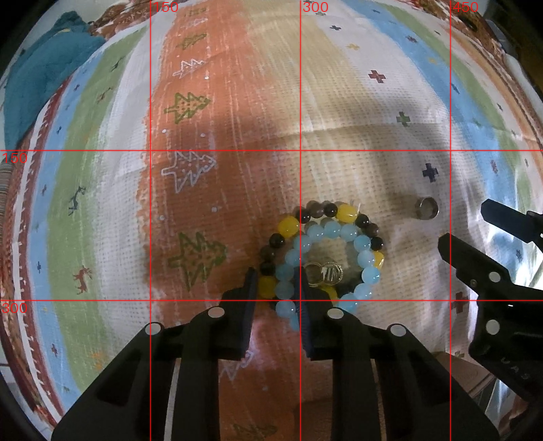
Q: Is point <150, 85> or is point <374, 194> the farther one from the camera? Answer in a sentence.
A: Of point <150, 85> and point <374, 194>, the camera is farther from point <150, 85>.
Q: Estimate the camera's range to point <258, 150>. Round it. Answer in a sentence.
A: Judging by eye, point <258, 150> is 15 centimeters from the camera.
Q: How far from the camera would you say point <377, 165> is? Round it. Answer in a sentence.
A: In camera coordinates, point <377, 165> has a depth of 14 centimeters.
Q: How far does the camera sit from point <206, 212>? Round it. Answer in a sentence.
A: The depth of point <206, 212> is 14 centimeters.
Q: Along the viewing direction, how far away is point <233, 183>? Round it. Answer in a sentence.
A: Point <233, 183> appears at a camera distance of 14 centimeters.
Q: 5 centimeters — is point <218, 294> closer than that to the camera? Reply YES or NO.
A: NO
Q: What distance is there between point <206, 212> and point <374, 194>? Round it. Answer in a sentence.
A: As the crow flies, point <206, 212> to point <374, 194> is 12 centimeters.
